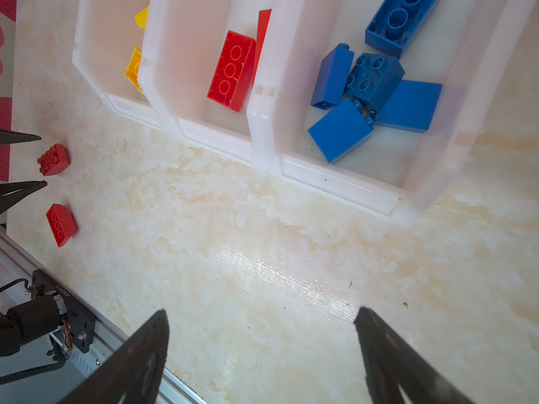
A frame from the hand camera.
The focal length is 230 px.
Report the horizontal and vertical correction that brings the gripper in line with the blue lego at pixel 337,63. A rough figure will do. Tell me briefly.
About 6 cm right and 9 cm up.
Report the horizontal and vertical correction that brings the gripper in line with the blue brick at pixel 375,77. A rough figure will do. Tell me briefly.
About 9 cm right and 8 cm up.
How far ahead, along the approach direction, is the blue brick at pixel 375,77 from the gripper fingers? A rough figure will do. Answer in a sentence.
I'd say 13 cm.
